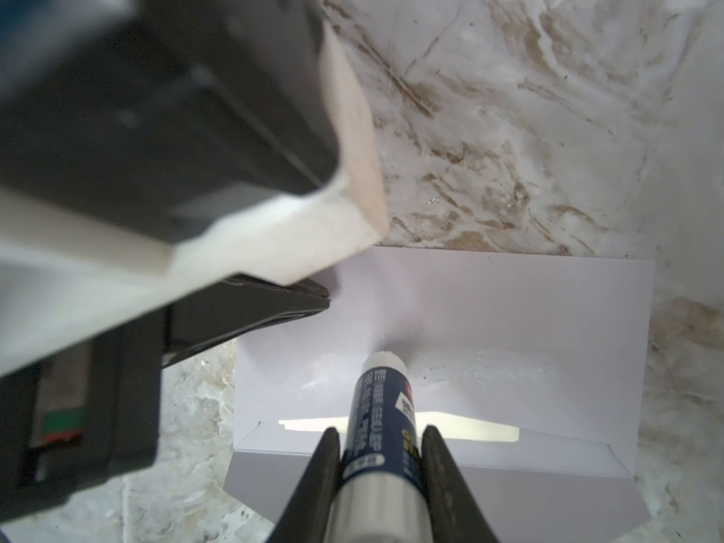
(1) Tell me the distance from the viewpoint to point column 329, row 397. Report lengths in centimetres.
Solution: 17.0 cm.
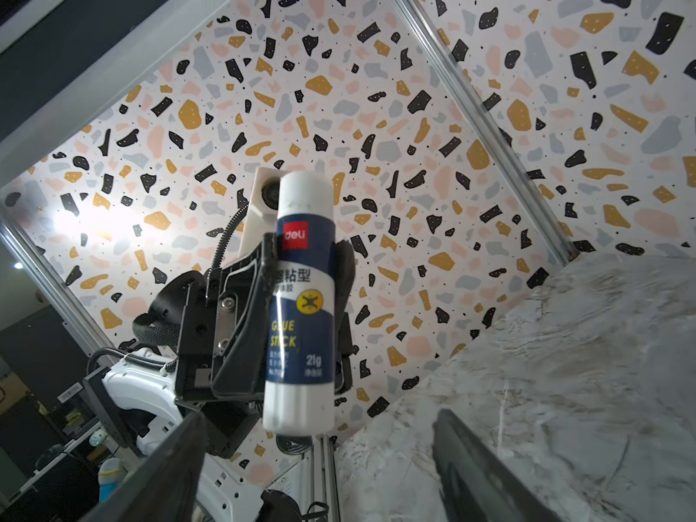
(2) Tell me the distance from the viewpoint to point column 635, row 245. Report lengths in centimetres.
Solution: 62.6 cm.
